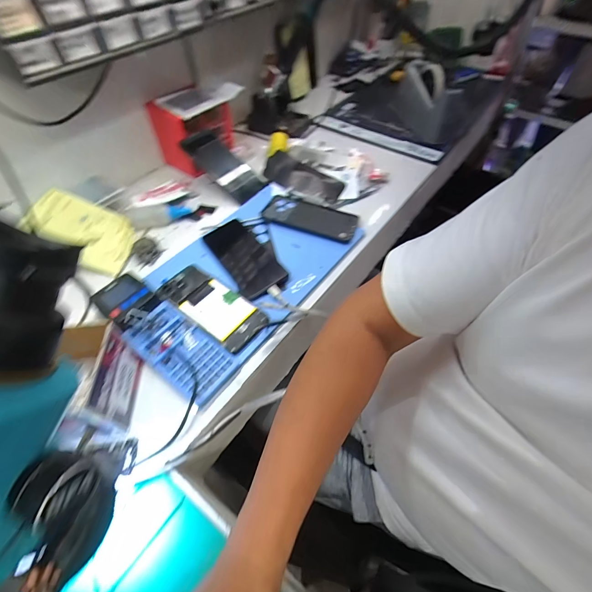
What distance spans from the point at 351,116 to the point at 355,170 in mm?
305

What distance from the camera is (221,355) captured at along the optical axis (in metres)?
0.403

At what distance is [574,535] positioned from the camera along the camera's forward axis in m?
0.191

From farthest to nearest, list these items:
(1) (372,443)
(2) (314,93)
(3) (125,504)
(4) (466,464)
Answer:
(2) (314,93) > (1) (372,443) > (3) (125,504) > (4) (466,464)

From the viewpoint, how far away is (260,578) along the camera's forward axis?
0.782 feet

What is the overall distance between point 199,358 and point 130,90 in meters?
0.501

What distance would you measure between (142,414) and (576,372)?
40.5 cm

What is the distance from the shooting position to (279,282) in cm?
47.1

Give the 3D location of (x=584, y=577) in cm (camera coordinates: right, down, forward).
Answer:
(17.1, 16.7, 18.5)

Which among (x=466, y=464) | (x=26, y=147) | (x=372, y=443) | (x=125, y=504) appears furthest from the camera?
(x=26, y=147)

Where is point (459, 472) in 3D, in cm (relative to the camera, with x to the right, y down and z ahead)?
(14.3, 15.4, 27.4)

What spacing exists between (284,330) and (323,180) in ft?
1.169

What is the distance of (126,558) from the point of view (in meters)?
0.297

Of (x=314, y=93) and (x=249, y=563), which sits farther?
(x=314, y=93)

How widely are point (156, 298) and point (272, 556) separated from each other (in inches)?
13.23

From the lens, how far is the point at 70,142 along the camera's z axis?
0.548 meters

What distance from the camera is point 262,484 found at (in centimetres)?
27.4

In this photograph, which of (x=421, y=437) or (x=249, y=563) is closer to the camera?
(x=249, y=563)

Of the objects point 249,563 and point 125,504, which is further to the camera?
point 125,504

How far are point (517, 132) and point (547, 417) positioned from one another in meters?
1.787

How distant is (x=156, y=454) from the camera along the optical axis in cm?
34.7

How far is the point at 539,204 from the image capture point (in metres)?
0.213

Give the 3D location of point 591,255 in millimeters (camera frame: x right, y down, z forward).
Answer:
(177, -25, 188)
